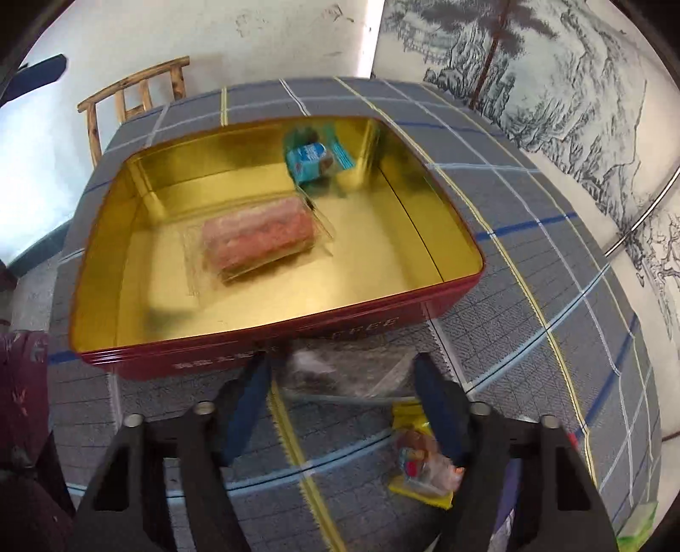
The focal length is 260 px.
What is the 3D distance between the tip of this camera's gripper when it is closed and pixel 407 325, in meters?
0.05

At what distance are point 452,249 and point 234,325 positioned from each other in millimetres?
146

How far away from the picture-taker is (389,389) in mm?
107

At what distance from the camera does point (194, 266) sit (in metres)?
0.16

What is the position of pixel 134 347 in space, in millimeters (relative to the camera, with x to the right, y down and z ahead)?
(-90, 26, 86)

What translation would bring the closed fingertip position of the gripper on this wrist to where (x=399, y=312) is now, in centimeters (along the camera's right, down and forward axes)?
(2.8, -2.4, -0.1)

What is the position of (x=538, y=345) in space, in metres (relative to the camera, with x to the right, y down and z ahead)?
(0.161, 0.047, 0.166)

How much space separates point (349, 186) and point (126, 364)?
0.698 feet

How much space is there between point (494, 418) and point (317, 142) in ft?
0.79

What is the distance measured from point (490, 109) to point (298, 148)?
0.58m

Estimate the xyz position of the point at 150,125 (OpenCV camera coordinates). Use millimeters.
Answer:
(-296, -253, 265)

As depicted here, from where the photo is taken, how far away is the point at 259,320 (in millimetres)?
152

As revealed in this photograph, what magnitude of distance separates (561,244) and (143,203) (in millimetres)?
463

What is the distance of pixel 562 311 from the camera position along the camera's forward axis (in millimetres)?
187

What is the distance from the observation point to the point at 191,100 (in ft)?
1.01

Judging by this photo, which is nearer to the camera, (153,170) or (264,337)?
(264,337)

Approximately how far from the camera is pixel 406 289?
0.572 feet

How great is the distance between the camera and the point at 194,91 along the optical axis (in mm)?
644

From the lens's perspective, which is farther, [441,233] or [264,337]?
[441,233]

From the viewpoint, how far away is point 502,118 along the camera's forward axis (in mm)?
444

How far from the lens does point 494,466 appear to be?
1.86 inches

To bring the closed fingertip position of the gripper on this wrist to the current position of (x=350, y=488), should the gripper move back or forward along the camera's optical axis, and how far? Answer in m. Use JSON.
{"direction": "back", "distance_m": 0.019}

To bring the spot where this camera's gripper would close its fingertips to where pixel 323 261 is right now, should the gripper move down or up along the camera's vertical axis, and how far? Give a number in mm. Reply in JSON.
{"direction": "up", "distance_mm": 55}

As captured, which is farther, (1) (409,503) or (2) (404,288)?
(2) (404,288)

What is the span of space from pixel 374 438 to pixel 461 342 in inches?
3.36

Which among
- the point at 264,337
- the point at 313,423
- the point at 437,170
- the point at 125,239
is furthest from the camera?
the point at 437,170

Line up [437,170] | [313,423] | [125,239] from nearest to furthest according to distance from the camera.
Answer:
[313,423], [125,239], [437,170]
